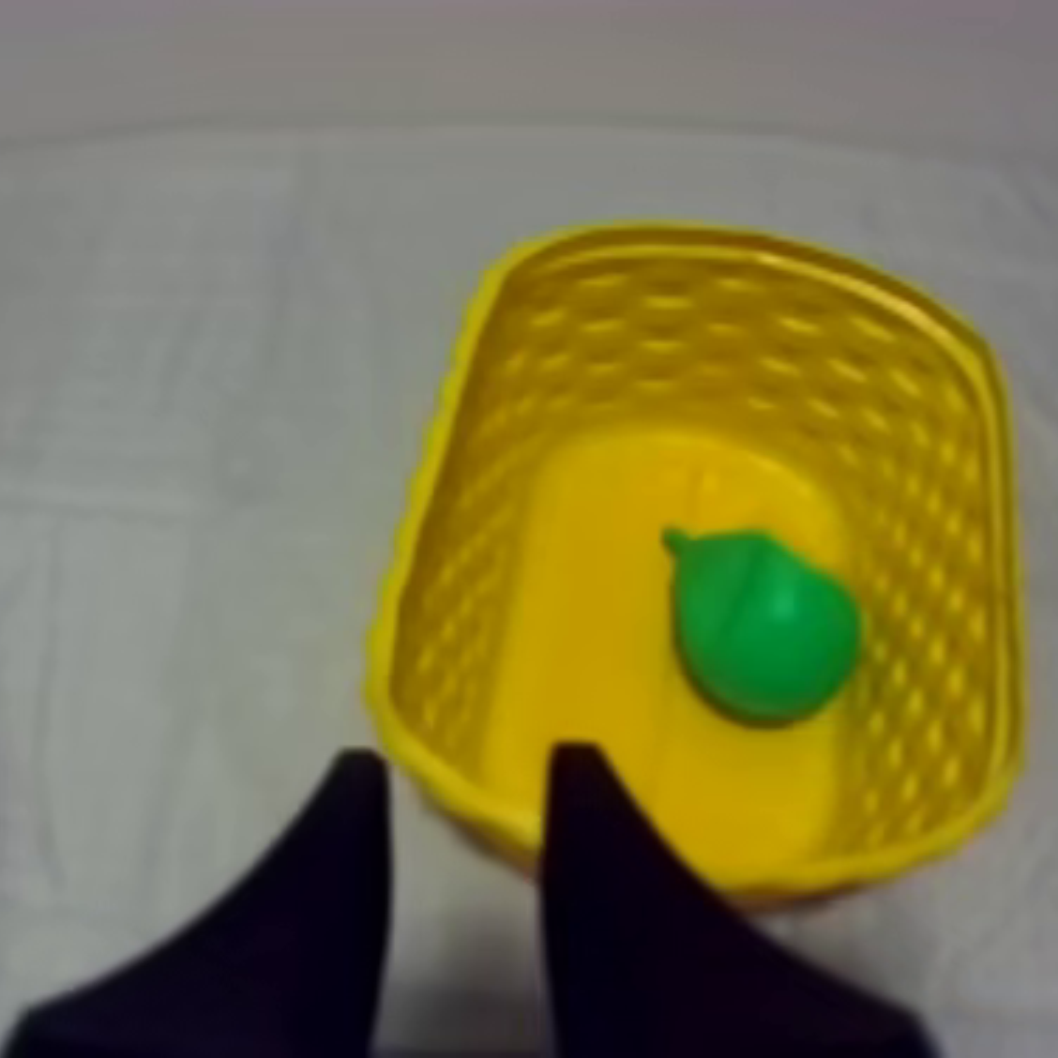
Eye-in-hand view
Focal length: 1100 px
What's the grasp width for the pear? (Unit: millimetres) Roughly is fine.
Answer:
61 millimeters
how far apart the pear @ column 763, row 626 and the basket @ column 434, row 536
(Unit: millimetres) Roughly is fine.
Answer:
105 millimeters
